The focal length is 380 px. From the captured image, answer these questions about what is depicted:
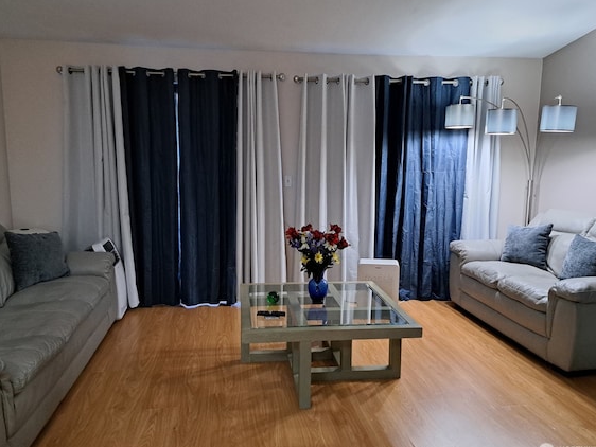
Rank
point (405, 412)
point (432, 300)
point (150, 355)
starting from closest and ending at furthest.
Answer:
point (405, 412), point (150, 355), point (432, 300)

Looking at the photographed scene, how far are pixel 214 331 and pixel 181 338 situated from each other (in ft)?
0.91

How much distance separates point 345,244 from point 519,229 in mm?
1948

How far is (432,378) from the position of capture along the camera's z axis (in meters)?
2.53

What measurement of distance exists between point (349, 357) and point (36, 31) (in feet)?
11.8

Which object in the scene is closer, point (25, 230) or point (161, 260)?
point (25, 230)

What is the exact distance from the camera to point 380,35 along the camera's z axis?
10.9 ft

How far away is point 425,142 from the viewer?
3855 millimetres

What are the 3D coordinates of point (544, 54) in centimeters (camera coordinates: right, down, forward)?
(248, -171, 391)

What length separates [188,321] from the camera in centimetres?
335

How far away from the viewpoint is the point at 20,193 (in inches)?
135

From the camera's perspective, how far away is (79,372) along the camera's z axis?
2350 mm

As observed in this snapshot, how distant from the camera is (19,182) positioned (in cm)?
341

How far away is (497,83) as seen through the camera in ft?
12.7

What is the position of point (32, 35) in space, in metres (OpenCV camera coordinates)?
(-2.31, -1.64, 3.18)

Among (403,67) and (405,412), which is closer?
(405,412)

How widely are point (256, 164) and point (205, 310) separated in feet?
4.87

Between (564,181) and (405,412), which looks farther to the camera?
(564,181)

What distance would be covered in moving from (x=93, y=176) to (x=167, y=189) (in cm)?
66

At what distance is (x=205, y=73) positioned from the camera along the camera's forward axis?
3.46m

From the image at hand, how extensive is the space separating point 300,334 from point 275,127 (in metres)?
2.19

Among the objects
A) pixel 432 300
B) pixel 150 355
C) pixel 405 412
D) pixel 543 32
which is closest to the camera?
pixel 405 412

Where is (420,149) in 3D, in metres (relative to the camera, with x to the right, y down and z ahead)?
(1.23, -0.74, 3.88)
